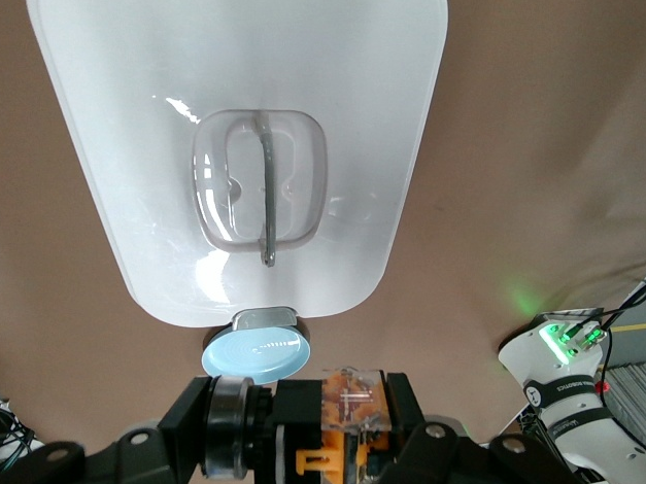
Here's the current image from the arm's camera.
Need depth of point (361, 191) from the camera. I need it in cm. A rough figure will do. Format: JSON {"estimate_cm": 32}
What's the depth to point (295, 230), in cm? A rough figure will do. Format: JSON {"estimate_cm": 33}
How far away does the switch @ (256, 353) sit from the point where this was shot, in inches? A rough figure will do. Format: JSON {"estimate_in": 27}
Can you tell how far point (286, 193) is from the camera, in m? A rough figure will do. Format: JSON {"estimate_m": 0.30}
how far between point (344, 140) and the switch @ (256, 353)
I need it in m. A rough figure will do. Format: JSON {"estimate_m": 0.50}
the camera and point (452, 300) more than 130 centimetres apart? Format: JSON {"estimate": false}
